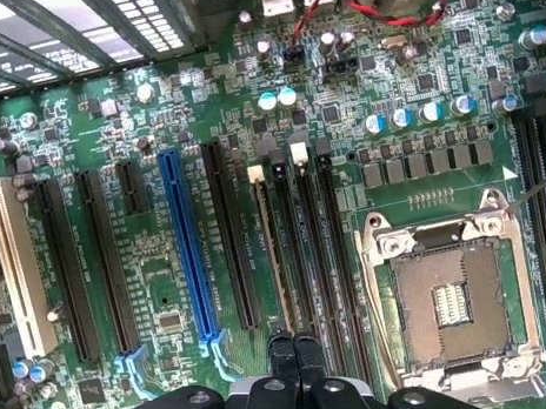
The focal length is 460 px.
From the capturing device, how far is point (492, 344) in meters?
0.224

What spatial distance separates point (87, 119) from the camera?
0.721 ft

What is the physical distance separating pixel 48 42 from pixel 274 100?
0.311 feet

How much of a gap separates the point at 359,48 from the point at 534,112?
0.081 m

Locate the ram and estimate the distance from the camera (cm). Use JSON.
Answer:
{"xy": [275, 241], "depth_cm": 22.1}

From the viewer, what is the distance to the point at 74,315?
0.217 m

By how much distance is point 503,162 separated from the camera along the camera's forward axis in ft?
0.726

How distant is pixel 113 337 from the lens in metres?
0.219

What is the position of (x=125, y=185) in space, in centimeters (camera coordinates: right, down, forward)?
(-6.8, -0.9, 21.1)

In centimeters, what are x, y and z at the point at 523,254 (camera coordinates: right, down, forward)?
(11.9, 2.4, 22.3)

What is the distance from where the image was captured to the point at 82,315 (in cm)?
22.1

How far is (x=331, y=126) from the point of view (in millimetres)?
220

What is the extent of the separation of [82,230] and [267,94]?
0.362ft

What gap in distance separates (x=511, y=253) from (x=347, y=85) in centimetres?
11.2

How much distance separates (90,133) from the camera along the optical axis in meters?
0.220
